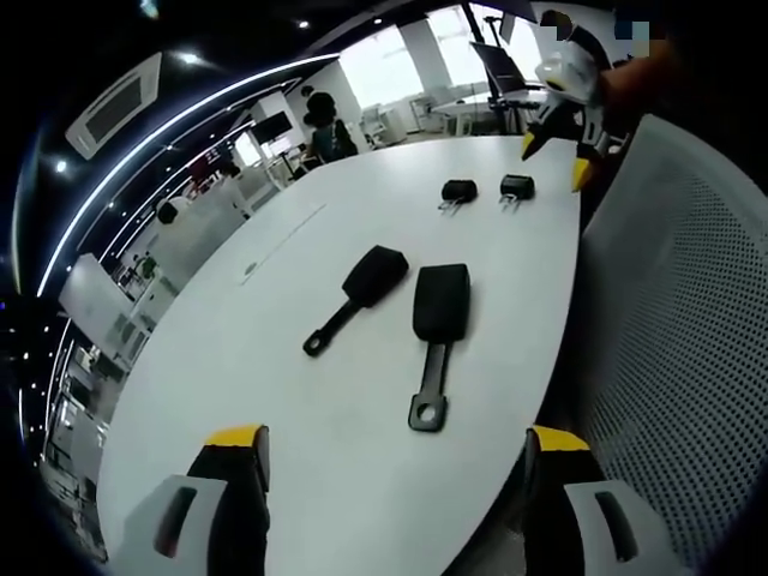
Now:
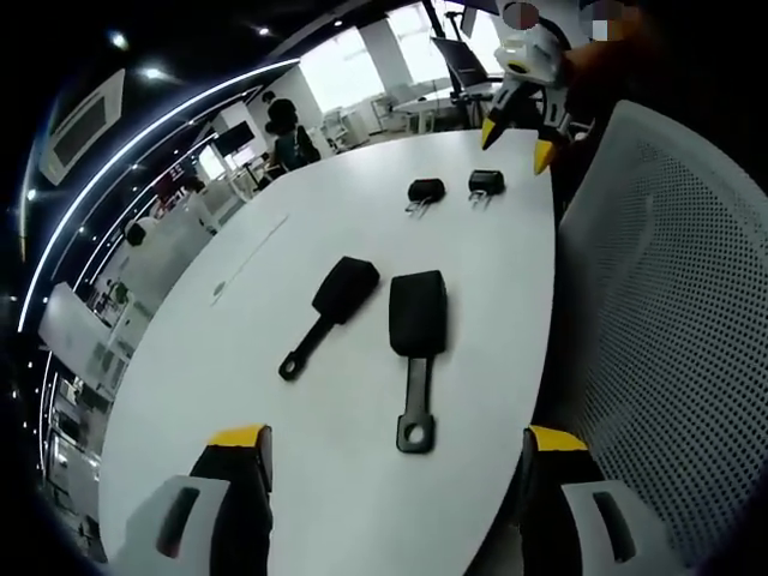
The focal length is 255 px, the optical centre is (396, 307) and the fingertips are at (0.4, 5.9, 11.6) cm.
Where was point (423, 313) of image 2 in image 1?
[446, 303]
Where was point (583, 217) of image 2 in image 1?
[607, 227]
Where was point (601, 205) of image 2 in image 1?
[623, 215]
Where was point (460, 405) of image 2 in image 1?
[473, 389]
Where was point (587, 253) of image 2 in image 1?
[608, 260]
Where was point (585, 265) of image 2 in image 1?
[604, 271]
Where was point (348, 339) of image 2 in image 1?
[374, 321]
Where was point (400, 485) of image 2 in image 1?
[407, 463]
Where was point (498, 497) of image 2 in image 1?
[498, 484]
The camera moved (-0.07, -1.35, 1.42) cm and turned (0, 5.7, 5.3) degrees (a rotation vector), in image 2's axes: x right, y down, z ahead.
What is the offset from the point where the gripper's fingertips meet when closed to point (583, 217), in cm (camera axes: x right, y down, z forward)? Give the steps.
Match in image 1: (607, 227)
Lens distortion: too large to triangulate
Depth: about 20.4 cm
Right of the camera: about 19.9 cm
Down from the camera: about -9.5 cm
Offset = (right, down, depth) - fingertips = (19.9, -9.5, 20.4) - (0.4, 5.9, 11.6) = (19.5, -15.4, 8.8) cm
Between the fingers? no
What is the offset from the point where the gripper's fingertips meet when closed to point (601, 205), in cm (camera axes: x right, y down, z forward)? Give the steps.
Match in image 1: (623, 215)
Lens distortion: too large to triangulate
Depth: about 16.8 cm
Right of the camera: about 19.4 cm
Down from the camera: about -9.6 cm
Offset = (right, down, depth) - fingertips = (19.4, -9.6, 16.8) - (0.4, 5.9, 11.6) = (19.0, -15.5, 5.2) cm
Between the fingers? no
